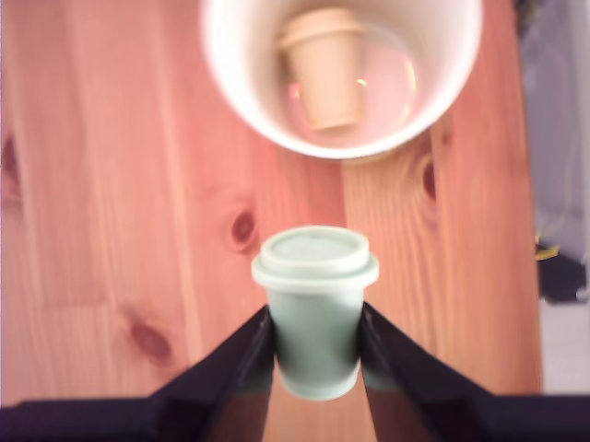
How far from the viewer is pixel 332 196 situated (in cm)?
21.2

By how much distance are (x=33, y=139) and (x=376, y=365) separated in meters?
0.237

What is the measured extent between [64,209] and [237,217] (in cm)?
10.3

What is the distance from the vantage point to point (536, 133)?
195 mm

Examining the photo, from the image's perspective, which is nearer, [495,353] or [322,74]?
[322,74]

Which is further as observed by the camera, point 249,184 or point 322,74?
point 249,184

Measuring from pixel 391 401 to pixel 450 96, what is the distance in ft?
0.286

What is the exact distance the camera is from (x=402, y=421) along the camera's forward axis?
8.2cm

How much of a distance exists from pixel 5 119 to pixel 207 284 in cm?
15.5

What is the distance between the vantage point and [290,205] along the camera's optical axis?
0.709ft

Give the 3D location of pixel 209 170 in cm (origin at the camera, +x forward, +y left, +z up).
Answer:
(22.3, 4.7, 2.9)

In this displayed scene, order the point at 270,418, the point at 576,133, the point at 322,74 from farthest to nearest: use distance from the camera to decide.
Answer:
the point at 270,418 > the point at 576,133 > the point at 322,74

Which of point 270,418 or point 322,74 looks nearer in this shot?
point 322,74

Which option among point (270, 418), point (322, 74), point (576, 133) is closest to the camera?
point (322, 74)

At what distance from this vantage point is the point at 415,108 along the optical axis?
190 millimetres

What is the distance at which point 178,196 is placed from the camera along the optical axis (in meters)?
0.227

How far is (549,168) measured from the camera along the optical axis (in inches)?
7.72

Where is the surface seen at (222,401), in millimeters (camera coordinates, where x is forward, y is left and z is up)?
(76, 14, -32)

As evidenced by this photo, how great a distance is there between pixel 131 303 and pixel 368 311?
16.4 cm

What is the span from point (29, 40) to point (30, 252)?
12.2 cm

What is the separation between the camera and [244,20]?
0.151 metres

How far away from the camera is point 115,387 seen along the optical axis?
0.241m

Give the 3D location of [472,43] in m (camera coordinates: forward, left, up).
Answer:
(0.121, -0.051, 0.053)
